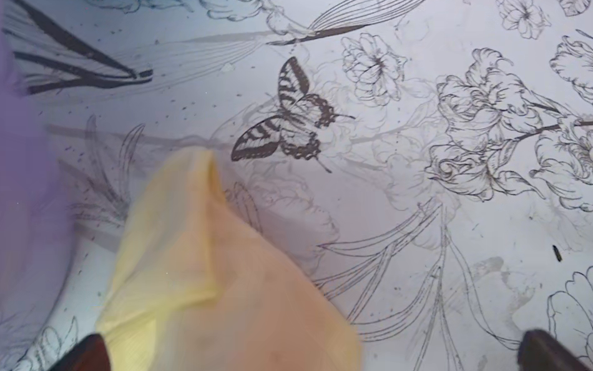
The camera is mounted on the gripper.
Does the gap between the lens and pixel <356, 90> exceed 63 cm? no
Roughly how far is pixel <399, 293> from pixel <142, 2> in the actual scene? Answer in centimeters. 26.1 cm or so.
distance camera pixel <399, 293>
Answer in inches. Approximately 10.5 in.
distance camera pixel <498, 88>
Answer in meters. Estimated at 0.339 m.
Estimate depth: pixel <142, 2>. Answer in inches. 12.0 in from the camera.
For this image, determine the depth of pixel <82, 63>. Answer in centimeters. Depth: 28.0 cm.
